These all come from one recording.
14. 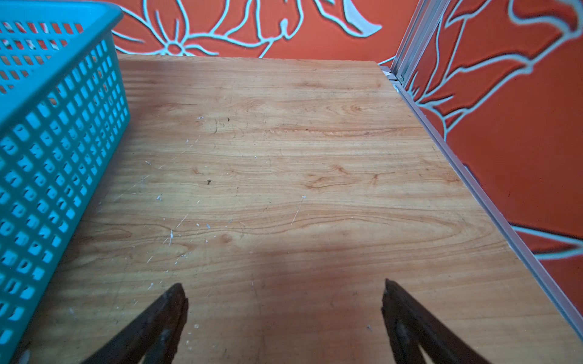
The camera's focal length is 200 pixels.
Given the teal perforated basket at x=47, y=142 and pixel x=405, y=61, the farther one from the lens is pixel x=405, y=61.
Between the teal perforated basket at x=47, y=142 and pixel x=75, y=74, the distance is 6 cm.
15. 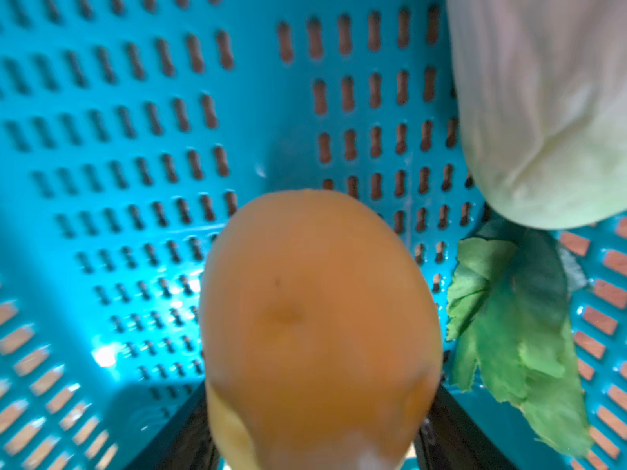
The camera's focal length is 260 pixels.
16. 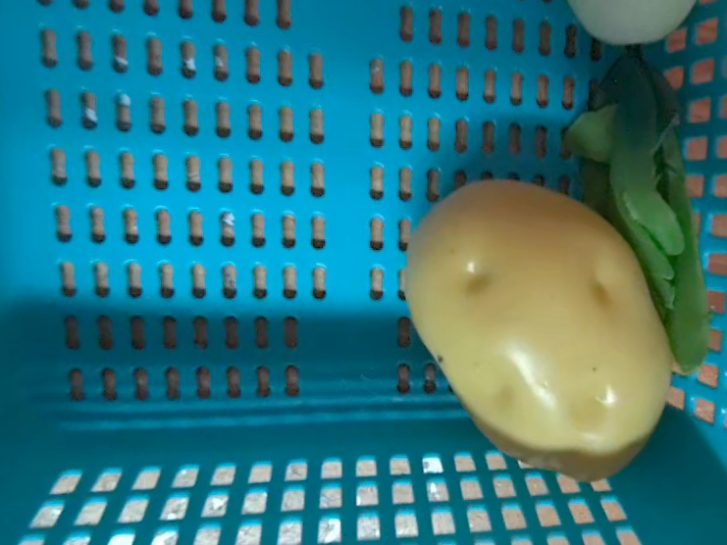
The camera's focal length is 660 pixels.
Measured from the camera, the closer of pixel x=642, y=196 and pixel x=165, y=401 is pixel x=642, y=196.
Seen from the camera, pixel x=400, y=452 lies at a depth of 22 cm.
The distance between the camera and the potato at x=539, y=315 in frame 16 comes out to 17 cm.
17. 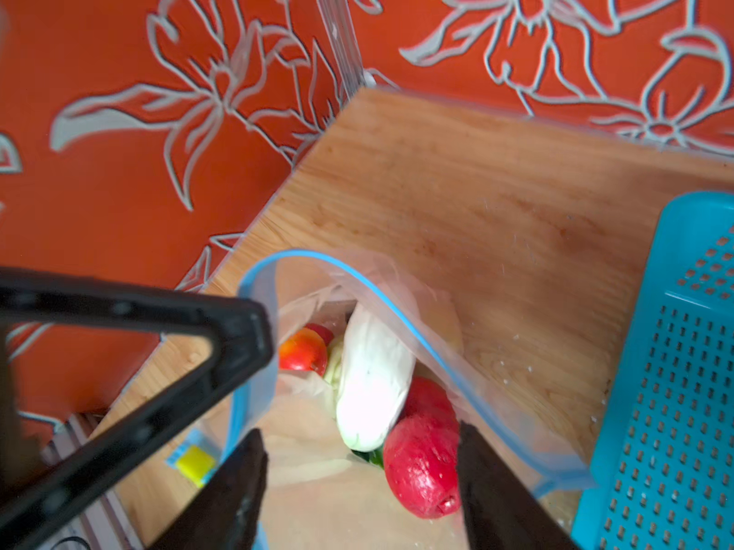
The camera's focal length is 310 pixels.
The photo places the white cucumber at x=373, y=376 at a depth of 21 cm.
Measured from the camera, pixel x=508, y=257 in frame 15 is 10 cm away.
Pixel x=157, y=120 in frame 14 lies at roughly 27 cm from the camera.
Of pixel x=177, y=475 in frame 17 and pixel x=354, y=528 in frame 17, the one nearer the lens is pixel x=354, y=528 in frame 17.
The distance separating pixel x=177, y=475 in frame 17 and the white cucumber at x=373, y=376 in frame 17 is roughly 34 cm.
